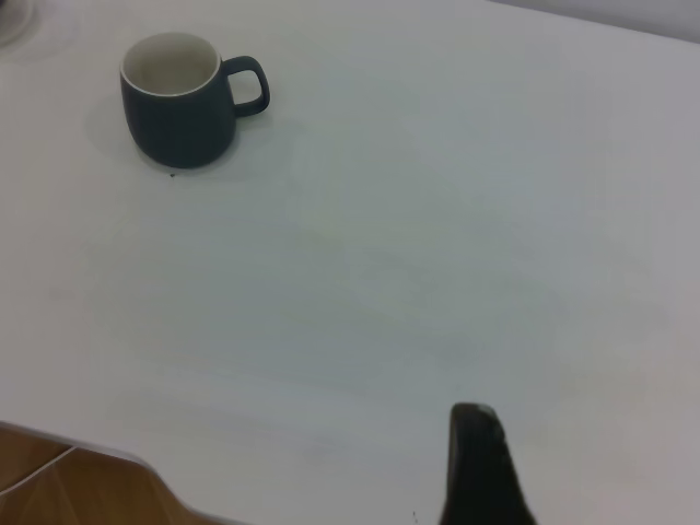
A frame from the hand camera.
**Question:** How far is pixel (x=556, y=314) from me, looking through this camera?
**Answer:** Approximately 53.3 centimetres.

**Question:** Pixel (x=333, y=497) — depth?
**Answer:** Approximately 45.4 centimetres.

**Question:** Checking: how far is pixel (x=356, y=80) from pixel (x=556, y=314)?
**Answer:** Approximately 30.1 centimetres.

